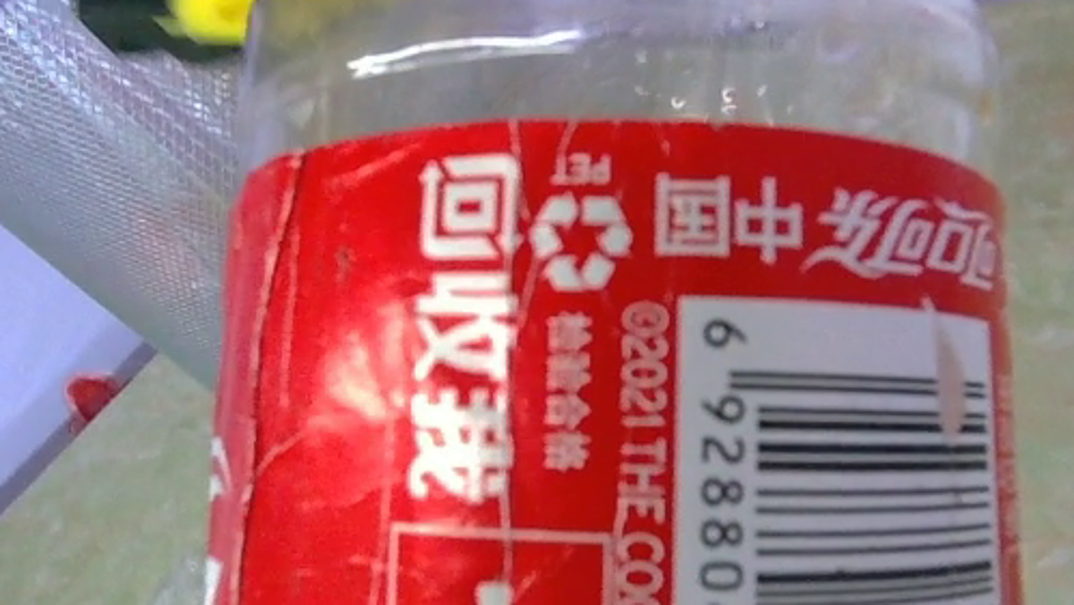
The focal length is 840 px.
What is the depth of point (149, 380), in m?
0.615
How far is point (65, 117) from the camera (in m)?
0.311
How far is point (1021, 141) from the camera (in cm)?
39.9
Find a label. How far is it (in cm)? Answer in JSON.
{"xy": [616, 459], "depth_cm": 4.8}
